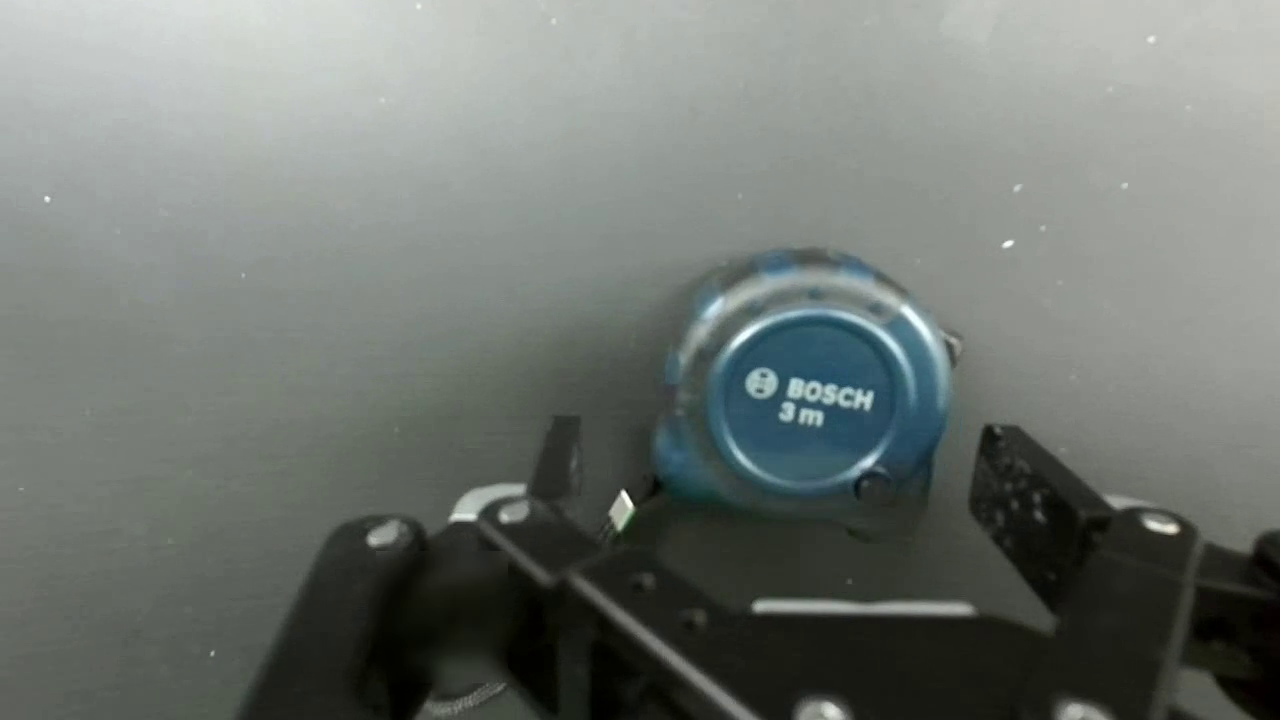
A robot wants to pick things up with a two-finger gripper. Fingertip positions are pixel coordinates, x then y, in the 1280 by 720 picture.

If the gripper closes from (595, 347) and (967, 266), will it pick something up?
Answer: Yes

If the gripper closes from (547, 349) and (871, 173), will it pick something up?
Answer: No

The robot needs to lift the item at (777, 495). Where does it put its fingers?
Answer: [[621, 483], [942, 333]]

